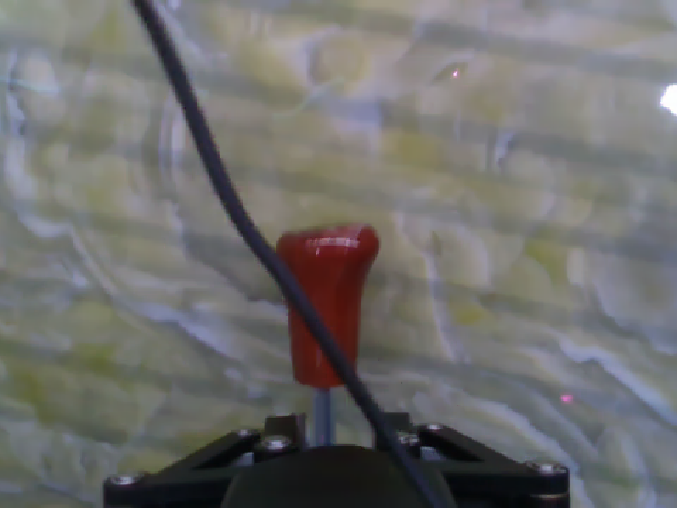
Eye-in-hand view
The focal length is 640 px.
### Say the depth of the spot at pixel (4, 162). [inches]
12.8 in or so.

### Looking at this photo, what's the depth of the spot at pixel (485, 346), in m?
Roughly 0.326 m from the viewpoint.

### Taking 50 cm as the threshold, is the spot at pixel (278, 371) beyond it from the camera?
No

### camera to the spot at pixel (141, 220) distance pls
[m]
It's roughly 0.326 m from the lens.

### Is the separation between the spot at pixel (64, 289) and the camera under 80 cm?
Yes

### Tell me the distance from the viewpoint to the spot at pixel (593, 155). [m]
Roughly 0.295 m from the viewpoint.

